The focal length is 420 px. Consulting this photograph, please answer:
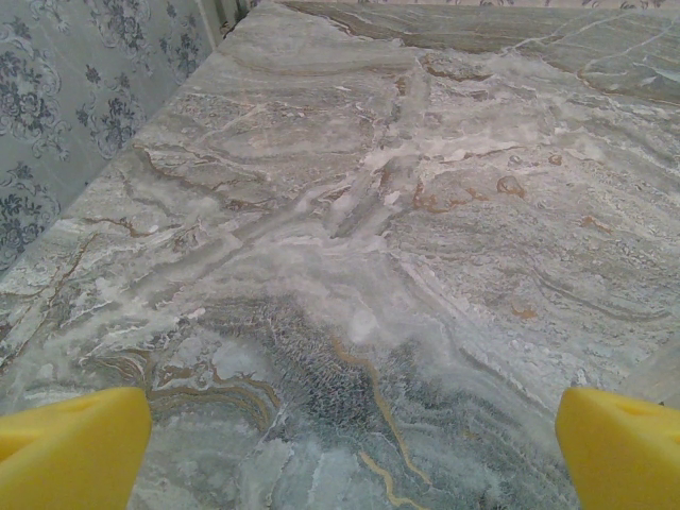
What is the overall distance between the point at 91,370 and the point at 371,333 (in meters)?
0.116

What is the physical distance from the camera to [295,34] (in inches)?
13.64

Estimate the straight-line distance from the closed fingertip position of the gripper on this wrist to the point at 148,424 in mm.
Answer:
47

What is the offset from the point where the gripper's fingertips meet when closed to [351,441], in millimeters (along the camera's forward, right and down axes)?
(52, 1, 30)

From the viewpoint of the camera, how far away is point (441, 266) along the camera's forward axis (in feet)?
0.613

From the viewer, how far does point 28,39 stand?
0.267 m

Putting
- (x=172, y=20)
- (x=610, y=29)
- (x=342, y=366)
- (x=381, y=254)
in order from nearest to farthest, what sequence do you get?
(x=342, y=366)
(x=381, y=254)
(x=610, y=29)
(x=172, y=20)

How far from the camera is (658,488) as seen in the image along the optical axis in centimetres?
6.4

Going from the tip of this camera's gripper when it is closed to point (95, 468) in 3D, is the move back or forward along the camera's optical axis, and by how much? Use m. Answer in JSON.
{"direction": "back", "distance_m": 0.017}

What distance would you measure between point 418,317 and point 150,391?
0.111m

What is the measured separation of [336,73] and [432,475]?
26.4cm

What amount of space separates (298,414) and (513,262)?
0.368 ft

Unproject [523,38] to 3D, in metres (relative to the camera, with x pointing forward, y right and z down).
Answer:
(0.309, 0.133, -0.162)

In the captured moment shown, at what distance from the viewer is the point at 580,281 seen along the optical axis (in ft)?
0.576

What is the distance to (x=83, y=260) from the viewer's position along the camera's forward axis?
0.209 metres

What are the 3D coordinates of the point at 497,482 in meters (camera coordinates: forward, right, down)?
(0.132, 0.049, 0.073)

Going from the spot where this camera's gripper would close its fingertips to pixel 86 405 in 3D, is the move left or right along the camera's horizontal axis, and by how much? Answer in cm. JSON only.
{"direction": "left", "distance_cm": 5.2}

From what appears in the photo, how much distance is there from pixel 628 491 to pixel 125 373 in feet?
0.554

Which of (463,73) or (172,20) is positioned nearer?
(463,73)

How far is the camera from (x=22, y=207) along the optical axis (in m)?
0.276

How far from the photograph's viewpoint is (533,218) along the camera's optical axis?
20.0cm

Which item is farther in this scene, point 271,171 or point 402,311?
point 271,171

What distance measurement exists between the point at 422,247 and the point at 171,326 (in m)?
0.117

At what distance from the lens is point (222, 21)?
1.411 feet

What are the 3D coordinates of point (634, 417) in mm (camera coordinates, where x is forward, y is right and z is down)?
(73, 52, 29)

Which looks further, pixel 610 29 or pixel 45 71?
pixel 610 29

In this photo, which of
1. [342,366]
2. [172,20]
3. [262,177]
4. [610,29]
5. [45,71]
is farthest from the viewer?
[172,20]
